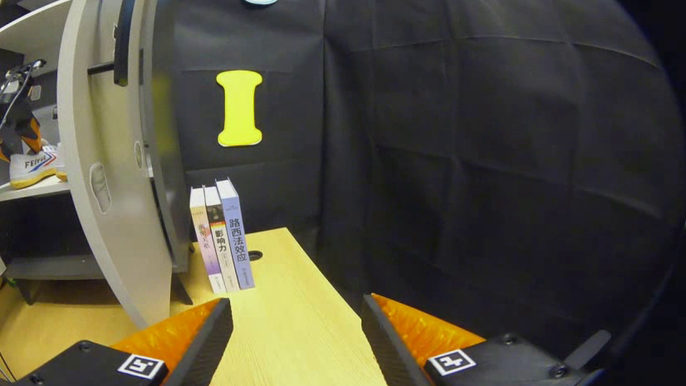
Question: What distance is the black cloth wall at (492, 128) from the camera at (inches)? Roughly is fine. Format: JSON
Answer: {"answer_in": 21}

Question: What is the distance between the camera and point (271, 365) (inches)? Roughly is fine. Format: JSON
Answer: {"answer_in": 14}

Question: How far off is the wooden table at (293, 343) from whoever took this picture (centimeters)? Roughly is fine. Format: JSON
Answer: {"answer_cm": 41}

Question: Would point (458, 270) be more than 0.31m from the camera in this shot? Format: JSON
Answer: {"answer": true}

